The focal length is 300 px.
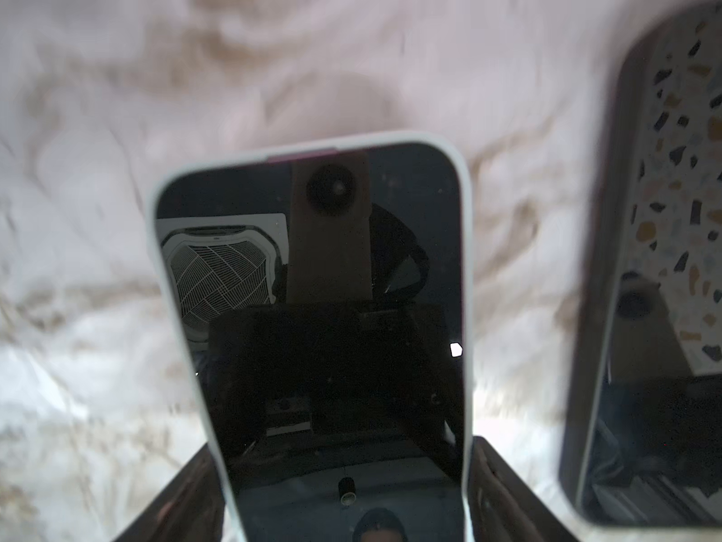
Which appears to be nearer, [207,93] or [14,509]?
[207,93]

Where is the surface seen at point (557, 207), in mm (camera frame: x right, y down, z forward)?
(59, -18, 95)

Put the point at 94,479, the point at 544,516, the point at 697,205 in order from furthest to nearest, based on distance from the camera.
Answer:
1. the point at 94,479
2. the point at 697,205
3. the point at 544,516

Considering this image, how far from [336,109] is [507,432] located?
11.6 cm

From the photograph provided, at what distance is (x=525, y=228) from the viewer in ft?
0.316

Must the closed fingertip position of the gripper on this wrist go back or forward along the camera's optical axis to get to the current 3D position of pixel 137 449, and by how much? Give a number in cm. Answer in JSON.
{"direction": "forward", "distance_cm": 1.9}

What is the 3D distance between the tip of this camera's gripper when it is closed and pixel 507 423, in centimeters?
5.9

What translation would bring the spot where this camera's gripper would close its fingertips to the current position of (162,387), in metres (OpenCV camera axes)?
(-0.067, -0.015, 0.014)

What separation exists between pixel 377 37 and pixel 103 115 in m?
0.084

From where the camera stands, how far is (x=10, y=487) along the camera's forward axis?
113 millimetres

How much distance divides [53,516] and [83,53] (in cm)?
16.2

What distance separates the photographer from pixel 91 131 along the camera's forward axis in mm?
92

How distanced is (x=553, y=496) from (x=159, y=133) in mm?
179

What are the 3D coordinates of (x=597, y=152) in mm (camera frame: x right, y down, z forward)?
(68, -32, 93)

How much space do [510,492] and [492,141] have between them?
86 millimetres

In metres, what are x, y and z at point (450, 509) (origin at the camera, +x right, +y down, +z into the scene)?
(0.026, 0.066, 0.088)

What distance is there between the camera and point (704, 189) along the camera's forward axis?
0.279 feet

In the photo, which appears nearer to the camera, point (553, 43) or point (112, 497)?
point (553, 43)

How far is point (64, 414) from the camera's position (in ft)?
0.353

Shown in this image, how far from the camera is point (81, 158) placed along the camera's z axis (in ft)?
0.304

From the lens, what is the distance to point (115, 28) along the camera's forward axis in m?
0.087

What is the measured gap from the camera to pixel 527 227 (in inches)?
3.80

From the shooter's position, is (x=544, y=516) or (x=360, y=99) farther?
(x=360, y=99)

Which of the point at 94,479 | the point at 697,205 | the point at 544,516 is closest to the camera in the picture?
the point at 544,516

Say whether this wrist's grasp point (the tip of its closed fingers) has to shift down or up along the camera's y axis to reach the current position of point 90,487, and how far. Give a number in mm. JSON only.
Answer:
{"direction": "down", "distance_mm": 25}

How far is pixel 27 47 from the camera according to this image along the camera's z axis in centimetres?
8.8

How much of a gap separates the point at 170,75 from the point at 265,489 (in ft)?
0.380
